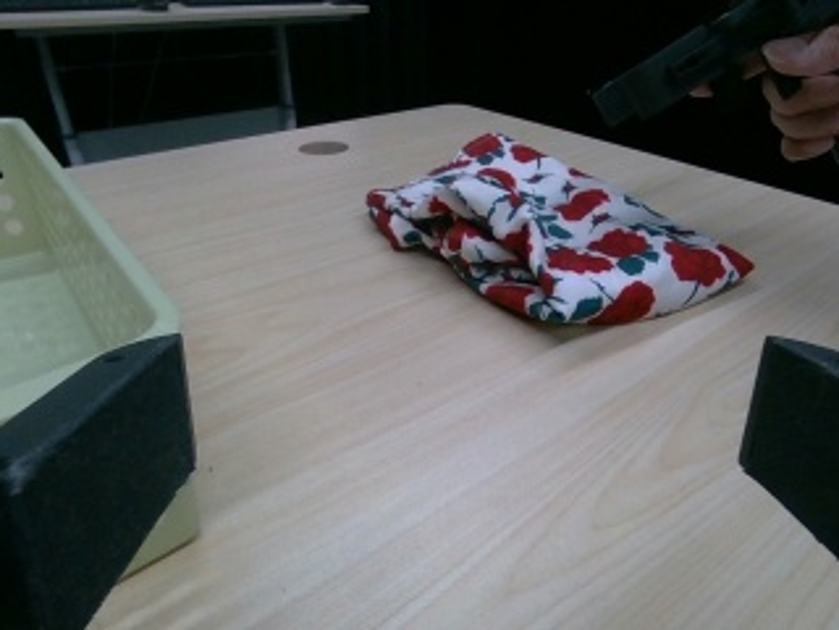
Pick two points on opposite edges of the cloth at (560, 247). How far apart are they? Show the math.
True size ≈ 20.1 cm
Endpoints: (413, 181), (691, 306)
Apparent size = √((691 − 413)² + (306 − 181)²) = 305 px
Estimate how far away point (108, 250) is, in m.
0.182
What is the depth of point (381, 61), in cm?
194.8
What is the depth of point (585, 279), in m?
0.278
